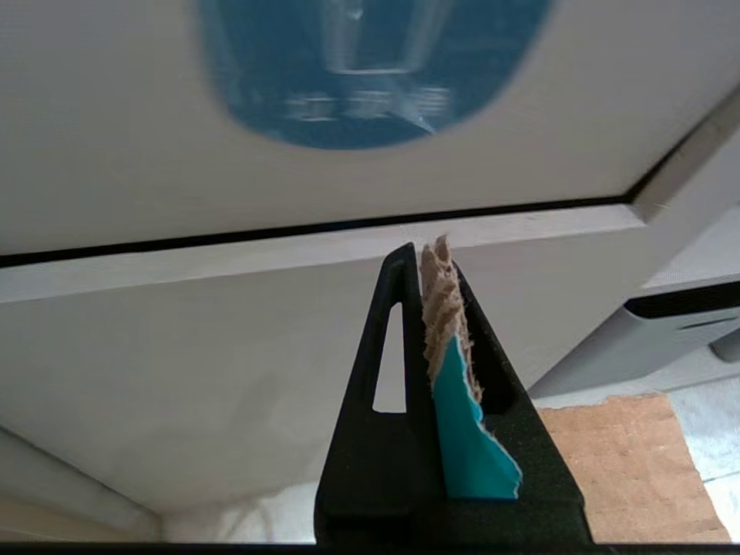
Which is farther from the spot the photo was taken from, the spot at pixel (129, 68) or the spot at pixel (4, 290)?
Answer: The spot at pixel (4, 290).
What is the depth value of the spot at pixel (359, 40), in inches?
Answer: 5.3 inches.
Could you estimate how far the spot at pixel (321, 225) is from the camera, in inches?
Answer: 8.2 inches.
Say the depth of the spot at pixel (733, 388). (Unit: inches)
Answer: 33.6 inches.
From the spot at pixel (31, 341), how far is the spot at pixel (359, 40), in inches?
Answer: 6.8 inches.
